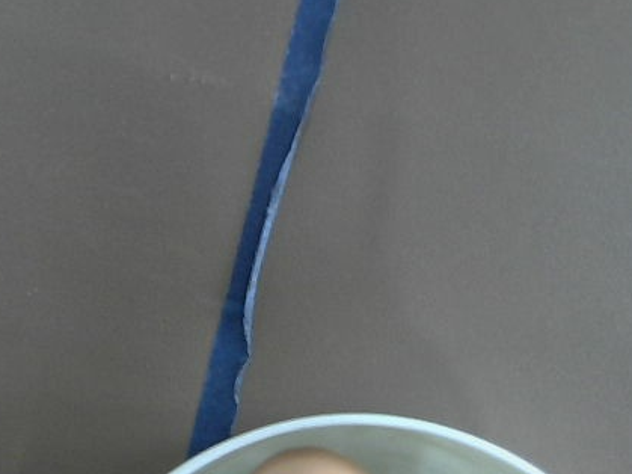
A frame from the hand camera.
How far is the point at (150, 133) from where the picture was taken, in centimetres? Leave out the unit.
18.4
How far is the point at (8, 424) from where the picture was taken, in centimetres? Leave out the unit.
18.1
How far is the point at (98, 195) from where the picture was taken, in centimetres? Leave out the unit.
18.3
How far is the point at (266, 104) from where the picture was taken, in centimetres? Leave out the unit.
18.4
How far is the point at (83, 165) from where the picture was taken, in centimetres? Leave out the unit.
18.3
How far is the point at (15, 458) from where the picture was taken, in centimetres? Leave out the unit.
18.1
